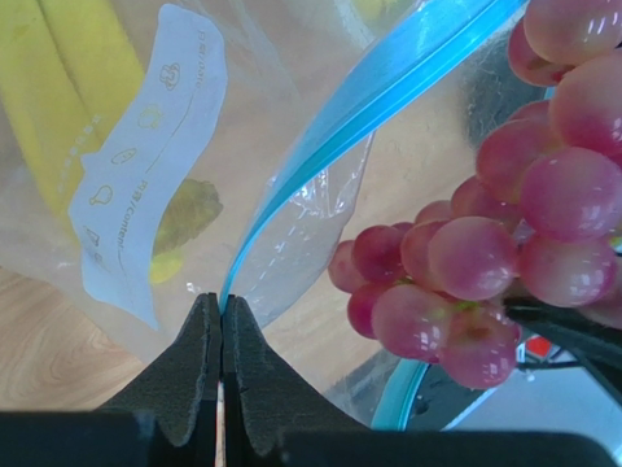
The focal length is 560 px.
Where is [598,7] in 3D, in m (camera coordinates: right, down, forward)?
(0.065, -0.052, 0.139)

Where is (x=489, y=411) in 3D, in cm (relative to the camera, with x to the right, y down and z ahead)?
(20.9, 21.4, 70.6)

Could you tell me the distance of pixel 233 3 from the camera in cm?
34.4

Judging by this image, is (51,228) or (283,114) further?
(283,114)

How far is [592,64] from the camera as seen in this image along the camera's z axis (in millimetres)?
140

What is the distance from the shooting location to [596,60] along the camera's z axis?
0.140m

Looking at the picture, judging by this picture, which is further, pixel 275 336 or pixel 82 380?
pixel 275 336

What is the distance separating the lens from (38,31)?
0.853ft

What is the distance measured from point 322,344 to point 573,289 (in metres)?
0.365

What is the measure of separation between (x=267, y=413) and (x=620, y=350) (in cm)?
11.2

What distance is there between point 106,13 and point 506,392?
633mm

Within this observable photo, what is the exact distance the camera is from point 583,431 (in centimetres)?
92.6

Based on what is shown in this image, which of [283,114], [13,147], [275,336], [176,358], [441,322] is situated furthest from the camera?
[275,336]

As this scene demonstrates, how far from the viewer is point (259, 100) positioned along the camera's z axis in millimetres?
376

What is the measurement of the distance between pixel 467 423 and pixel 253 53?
20.11 inches

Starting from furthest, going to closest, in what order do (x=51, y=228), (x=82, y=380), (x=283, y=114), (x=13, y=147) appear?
(x=283, y=114)
(x=82, y=380)
(x=51, y=228)
(x=13, y=147)

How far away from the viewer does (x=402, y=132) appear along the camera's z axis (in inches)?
18.75

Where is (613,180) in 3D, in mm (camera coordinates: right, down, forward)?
(63, -11, 128)

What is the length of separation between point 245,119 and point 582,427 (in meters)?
0.796

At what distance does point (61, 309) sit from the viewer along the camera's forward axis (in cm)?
32.6

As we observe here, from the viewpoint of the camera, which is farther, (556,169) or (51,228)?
(51,228)

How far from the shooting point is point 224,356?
0.101m
